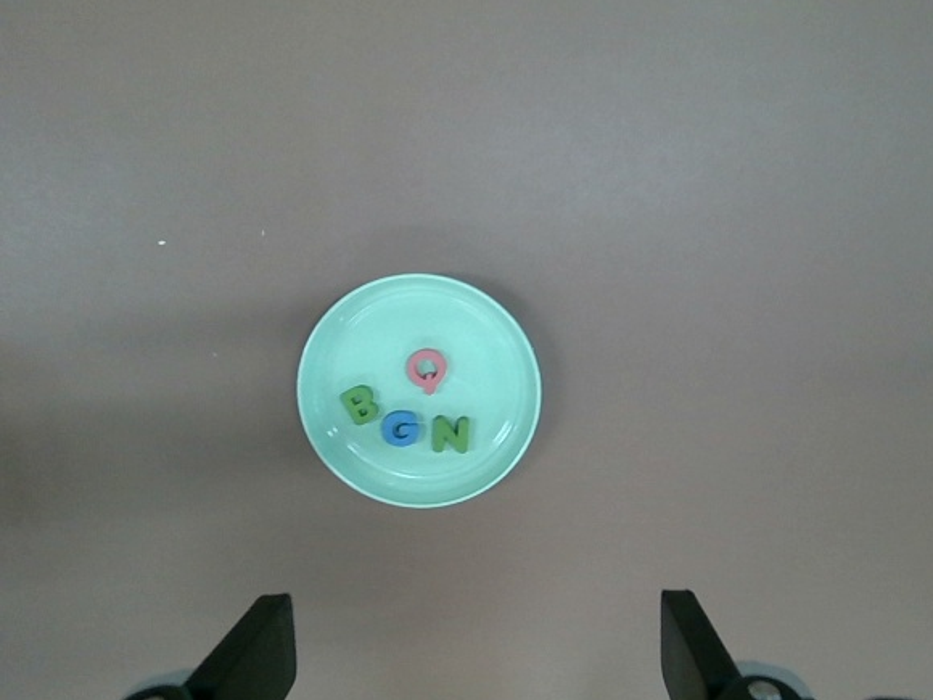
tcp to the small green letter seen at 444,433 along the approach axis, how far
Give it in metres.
around 0.371 metres
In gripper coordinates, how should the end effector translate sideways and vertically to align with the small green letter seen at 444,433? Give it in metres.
left: 0.049 metres / down: 0.033 metres
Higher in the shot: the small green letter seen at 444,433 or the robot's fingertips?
the small green letter seen at 444,433
